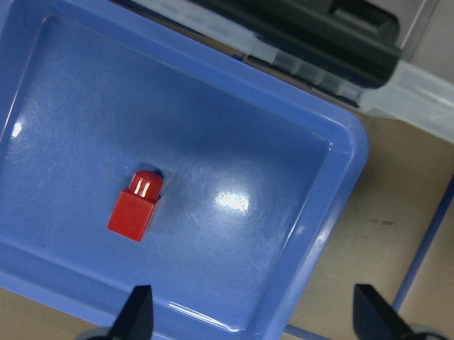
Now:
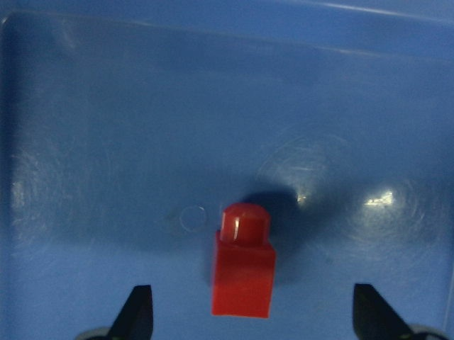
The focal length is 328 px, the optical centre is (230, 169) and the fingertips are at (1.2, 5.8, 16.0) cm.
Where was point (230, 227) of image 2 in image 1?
[135, 183]
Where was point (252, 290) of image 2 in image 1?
[134, 221]
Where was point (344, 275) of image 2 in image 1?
[204, 240]
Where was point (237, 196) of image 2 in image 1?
[149, 168]
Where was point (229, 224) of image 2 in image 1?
[135, 181]
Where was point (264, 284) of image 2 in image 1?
[142, 220]
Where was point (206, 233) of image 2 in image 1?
[124, 183]
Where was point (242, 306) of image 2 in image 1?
[126, 229]
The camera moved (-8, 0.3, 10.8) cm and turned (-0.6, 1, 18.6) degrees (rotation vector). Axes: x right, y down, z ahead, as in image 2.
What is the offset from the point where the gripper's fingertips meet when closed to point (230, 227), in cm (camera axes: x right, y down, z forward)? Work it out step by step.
Match in image 1: (135, 183)
Lens distortion: small
Without the rotation = (135, 183) rotated by (0.6, -1, -18.6) degrees = (138, 210)
Shift in x = 138 - 230 = -92 px
Pixels from centre = 138 - 230 = -92 px
Depth = (focal length * move right - pixels from centre * move ahead) / shift = (328 * (-8) - (-92) * 10.8) / (-92) = (-2624 - (-993.6)) / (-92) = -1630.4 / (-92) = 17.7 cm
Right of the camera = (x - centre x) * depth / focal length = (230 - 230) * 17.7 / 328 = 0.0 cm
Down from the camera = (y - centre y) * depth / focal length = (227 - 169) * 17.7 / 328 = 3.1 cm
Offset = (right, down, depth) - fingertips = (0.0, 3.1, 17.7) - (1.2, 5.8, 16.0) = (-1.2, -2.7, 1.7) cm
Between the fingers? no
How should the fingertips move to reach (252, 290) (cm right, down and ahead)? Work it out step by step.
Match in image 1: (134, 221)
Lens distortion: small
Without the rotation = (134, 221) rotated by (0.6, -1, -18.6) degrees = (149, 247)
Shift in x = 149 - 252 = -103 px
Pixels from centre = 149 - 230 = -81 px
Depth = (focal length * move right - pixels from centre * move ahead) / shift = (328 * (-8) - (-81) * 10.8) / (-103) = (-2624 - (-874.8)) / (-103) = -1749.2 / (-103) = 17.0 cm
Right of the camera = (x - centre x) * depth / focal length = (252 - 230) * 17.0 / 328 = 1.1 cm
Down from the camera = (y - centre y) * depth / focal length = (290 - 169) * 17.0 / 328 = 6.3 cm
Offset = (right, down, depth) - fingertips = (1.1, 6.3, 17.0) - (1.2, 5.8, 16.0) = (-0.1, 0.5, 1.0) cm
Between the fingers? maybe
